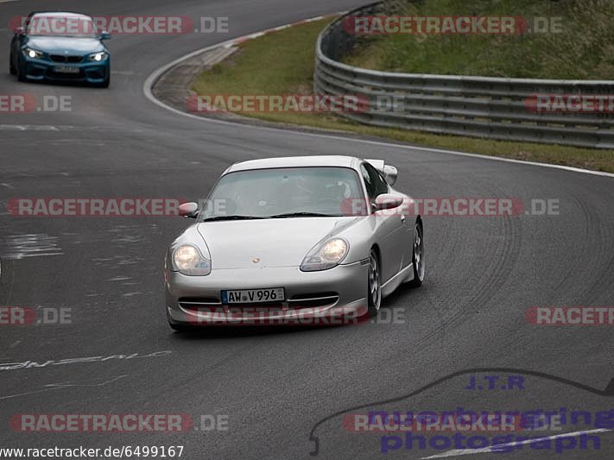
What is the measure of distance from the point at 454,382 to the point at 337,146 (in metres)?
27.4

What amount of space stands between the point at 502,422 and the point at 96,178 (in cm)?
2276

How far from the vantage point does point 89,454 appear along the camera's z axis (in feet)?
42.3

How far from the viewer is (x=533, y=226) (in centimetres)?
2762

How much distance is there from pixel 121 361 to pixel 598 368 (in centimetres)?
358

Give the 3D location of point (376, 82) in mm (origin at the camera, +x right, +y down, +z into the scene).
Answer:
(1439, -3075, 51787)

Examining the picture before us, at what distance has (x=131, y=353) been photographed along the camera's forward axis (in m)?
17.8

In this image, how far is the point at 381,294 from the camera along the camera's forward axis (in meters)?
20.2

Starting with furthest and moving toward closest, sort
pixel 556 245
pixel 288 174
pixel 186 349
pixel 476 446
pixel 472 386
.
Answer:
pixel 556 245, pixel 288 174, pixel 186 349, pixel 472 386, pixel 476 446

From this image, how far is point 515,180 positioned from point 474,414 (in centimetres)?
2142

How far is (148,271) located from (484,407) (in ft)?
34.5

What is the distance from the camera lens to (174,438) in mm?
13318

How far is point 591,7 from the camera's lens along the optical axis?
193 ft

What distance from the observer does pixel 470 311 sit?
19.5 m

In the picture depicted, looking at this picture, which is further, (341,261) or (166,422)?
(341,261)

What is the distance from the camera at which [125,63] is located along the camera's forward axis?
70.4m

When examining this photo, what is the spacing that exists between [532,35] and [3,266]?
118ft

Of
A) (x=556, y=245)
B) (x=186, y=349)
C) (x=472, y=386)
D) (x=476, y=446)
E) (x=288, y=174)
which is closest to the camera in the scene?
(x=476, y=446)

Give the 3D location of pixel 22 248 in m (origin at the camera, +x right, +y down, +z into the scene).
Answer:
(-3.07, 0.20, 26.78)

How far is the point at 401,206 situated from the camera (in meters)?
22.3

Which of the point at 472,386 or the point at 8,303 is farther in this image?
the point at 8,303

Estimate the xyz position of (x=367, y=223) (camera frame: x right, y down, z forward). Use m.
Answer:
(0.49, -0.05, 20.27)

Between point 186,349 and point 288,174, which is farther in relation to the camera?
point 288,174
